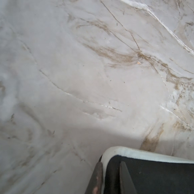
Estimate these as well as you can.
Give me the side offset to the black sleeve at pixel (171, 181), measured from the fingertips. Answer in mm. Return JSON. Count right as positive.
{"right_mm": 66}
how far forward must the claw go to be level with the black sleeve at pixel (171, 181)
Answer in mm. Return JSON.
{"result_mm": 14}
In its own camera frame, must the tool tip rise or drop to point straight at the black sleeve at pixel (171, 181)? Return JSON.
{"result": "down"}
